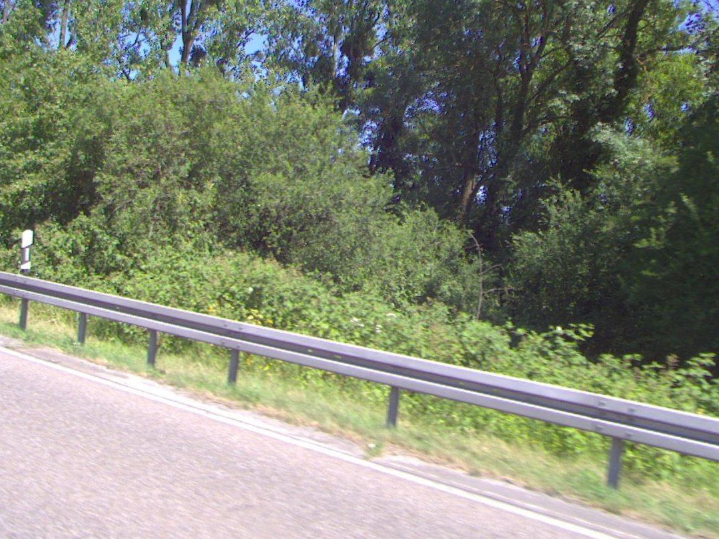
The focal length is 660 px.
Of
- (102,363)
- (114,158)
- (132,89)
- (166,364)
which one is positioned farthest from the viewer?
(132,89)

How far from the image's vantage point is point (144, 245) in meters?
12.8

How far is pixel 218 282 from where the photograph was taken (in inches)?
436

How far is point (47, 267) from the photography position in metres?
12.8

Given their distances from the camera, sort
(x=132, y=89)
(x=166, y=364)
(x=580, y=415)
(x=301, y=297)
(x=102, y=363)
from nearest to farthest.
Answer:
(x=580, y=415), (x=102, y=363), (x=166, y=364), (x=301, y=297), (x=132, y=89)

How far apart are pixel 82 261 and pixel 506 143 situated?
62.7ft

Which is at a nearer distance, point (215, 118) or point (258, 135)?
point (215, 118)

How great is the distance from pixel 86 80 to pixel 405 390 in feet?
40.5

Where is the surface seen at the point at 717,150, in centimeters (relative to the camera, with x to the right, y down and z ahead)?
(643, -208, 1225)

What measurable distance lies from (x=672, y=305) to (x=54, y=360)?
32.9 feet

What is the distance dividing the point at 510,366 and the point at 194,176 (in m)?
9.15

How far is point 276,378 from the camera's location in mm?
8952

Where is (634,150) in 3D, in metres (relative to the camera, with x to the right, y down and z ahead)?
(9.26, -3.86, 22.79)

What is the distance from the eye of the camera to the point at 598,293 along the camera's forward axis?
2080cm

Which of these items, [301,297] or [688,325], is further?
[688,325]

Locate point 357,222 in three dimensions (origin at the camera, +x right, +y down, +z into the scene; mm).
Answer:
(-67, -1166, 16980)

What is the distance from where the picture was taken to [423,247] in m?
18.2

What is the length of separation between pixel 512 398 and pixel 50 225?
1140cm

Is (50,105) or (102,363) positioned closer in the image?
(102,363)

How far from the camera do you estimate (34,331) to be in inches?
395

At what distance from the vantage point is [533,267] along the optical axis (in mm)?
21138

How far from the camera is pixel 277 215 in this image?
1336 centimetres

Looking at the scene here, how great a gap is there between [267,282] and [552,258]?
42.8 ft
